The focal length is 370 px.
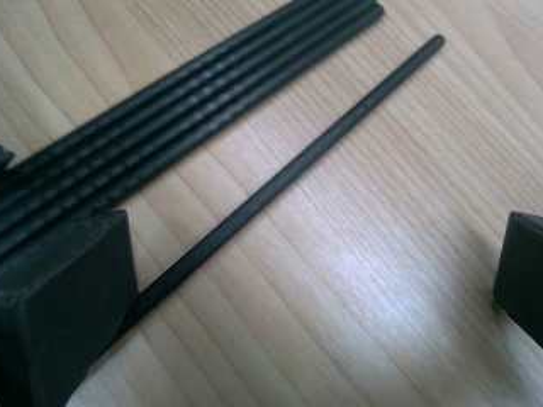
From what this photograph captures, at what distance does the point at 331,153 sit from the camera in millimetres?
106

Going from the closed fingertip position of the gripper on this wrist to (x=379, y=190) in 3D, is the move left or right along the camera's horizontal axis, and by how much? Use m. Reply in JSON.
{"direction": "right", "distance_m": 0.018}

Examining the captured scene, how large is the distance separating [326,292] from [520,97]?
8.6cm

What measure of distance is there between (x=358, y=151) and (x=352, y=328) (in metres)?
0.049

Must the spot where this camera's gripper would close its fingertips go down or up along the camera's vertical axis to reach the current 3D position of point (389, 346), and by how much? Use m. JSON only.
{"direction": "down", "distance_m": 0.027}

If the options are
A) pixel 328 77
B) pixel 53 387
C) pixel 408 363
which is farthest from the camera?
pixel 328 77

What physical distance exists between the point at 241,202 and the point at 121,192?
0.033 m

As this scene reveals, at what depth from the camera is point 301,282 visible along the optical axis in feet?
0.310

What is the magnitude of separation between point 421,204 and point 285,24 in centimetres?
7.0

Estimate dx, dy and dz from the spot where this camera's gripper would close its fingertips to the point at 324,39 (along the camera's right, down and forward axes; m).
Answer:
(0.005, -0.060, 0.004)

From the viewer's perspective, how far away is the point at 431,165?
105 mm

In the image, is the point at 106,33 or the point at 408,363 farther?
the point at 106,33

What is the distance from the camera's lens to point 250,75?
0.113 metres

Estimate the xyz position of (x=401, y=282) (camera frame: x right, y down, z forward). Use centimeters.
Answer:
(3.3, 2.0, 9.4)

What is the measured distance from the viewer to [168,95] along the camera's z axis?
111mm

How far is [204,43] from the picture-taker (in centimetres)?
12.0

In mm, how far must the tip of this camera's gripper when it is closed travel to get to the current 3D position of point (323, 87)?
45

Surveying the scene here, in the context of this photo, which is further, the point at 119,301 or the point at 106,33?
the point at 106,33

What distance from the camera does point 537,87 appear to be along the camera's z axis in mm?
112

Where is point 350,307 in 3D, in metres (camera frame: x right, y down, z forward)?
(0.020, 0.026, 0.092)

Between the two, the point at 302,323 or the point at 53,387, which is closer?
the point at 53,387

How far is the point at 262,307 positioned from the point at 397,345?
0.113ft

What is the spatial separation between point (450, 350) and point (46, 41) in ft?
0.498

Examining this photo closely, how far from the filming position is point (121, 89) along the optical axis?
115 mm

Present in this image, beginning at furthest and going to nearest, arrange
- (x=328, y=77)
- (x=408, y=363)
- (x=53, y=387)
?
(x=328, y=77)
(x=408, y=363)
(x=53, y=387)

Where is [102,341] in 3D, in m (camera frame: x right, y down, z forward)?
(-0.033, 0.027, 0.072)

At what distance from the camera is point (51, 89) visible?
0.116 metres
